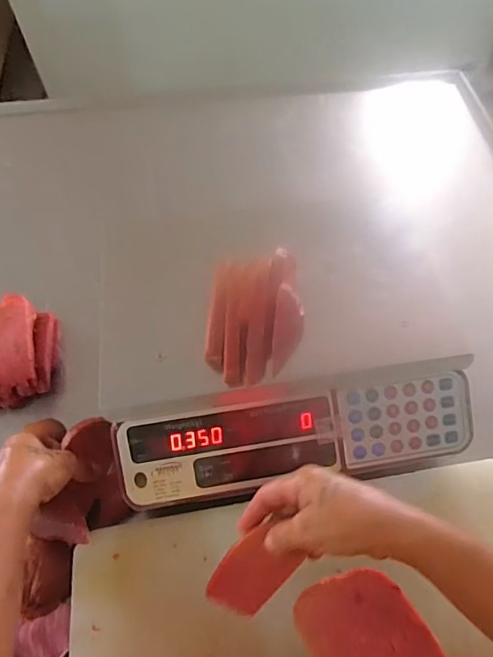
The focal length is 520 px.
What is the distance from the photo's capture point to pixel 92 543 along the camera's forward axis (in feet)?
1.578

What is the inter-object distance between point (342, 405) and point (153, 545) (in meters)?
0.222

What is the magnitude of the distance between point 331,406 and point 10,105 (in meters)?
2.390

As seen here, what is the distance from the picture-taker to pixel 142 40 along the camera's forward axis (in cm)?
239.4

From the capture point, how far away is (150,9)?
7.649ft

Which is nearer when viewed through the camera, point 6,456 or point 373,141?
point 6,456

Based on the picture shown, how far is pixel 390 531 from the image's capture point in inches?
12.15

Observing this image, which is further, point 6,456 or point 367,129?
point 367,129

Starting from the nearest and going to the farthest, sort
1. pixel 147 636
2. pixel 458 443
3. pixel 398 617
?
1. pixel 398 617
2. pixel 147 636
3. pixel 458 443

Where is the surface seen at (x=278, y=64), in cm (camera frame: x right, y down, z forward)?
(15.8, -111.2, 238.7)

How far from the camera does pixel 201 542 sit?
1.531 ft

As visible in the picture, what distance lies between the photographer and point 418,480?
1.623ft

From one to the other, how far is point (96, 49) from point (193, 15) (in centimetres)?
42.4

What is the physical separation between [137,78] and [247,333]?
2.334m

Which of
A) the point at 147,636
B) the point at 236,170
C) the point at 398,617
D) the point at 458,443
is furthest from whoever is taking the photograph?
the point at 236,170

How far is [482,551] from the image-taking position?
0.289 metres

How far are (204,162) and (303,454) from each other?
1.674ft

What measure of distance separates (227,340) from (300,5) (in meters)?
2.200

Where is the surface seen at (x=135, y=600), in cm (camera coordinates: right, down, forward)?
(-9.7, 24.6, 44.5)

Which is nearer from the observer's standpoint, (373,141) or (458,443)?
(458,443)

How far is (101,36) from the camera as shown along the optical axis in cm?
237.1

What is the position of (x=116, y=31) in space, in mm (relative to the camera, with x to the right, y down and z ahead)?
(-510, -1191, 2373)

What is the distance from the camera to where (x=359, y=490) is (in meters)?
0.329
